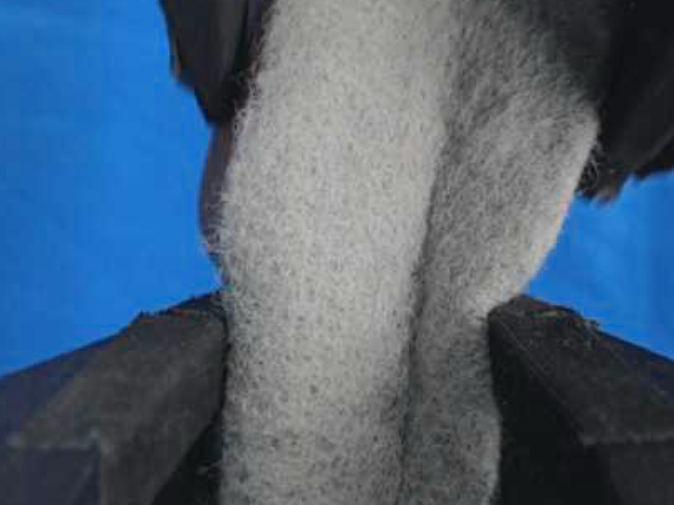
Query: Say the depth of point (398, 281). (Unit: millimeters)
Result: 129 mm, roughly.
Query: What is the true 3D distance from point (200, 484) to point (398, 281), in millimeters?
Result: About 35 mm, straight-line.
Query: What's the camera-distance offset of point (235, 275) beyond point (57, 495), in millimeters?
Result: Roughly 47 mm.
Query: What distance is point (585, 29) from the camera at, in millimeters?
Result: That's 127 mm.
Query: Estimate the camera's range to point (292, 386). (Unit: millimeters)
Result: Depth: 128 mm.
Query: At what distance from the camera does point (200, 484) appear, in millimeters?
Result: About 133 mm.
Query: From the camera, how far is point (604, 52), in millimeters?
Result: It's about 127 mm away.
